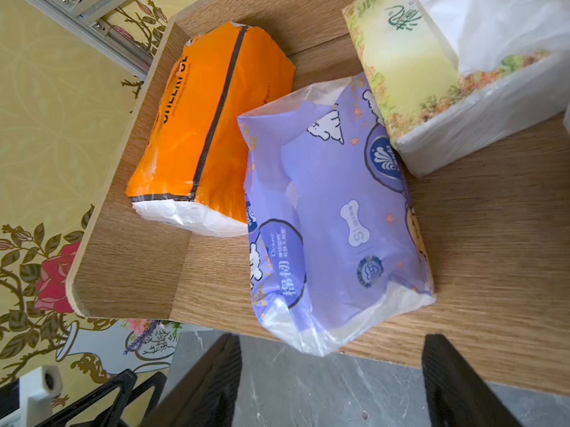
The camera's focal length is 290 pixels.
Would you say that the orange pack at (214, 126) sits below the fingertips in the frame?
no
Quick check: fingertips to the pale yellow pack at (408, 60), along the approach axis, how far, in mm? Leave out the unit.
105
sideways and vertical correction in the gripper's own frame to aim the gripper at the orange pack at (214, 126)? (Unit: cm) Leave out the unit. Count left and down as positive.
(7.7, -3.4)
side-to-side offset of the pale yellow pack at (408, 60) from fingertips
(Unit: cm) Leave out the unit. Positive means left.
-4.3
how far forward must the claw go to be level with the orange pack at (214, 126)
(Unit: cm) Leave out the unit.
12.6
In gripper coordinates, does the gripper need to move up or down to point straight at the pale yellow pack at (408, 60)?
up
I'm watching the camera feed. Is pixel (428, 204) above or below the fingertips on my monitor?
above
